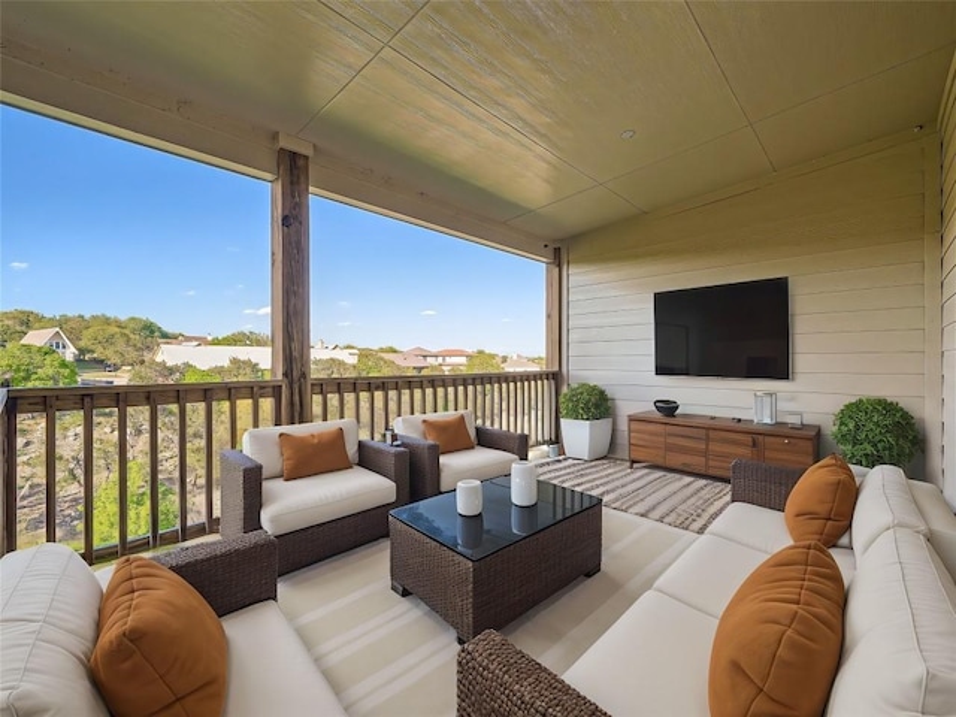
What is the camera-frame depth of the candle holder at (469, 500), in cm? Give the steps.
Opposite edges: (468, 478), (468, 517)
Physical size parallel to the image plane ≈ 19.4 cm
Size in the image = 517 − 478 = 39 px
Focal length ≈ 410 px
Depth = focal length × physical size ÷ size in the image = 410 × 19.4 ÷ 39 = 203.9 cm
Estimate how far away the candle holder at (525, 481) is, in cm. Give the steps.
Opposite edges: (523, 460), (523, 507)
Physical size parallel to the image plane ≈ 25.6 cm
Size in the image = 507 − 460 = 47 px
Depth = focal length × physical size ÷ size in the image = 410 × 25.6 ÷ 47 = 223.3 cm
